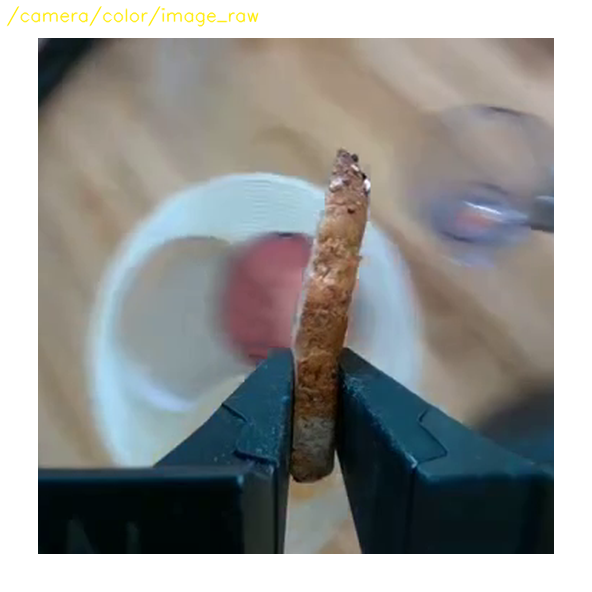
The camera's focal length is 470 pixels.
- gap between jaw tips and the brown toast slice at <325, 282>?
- 0.024 m
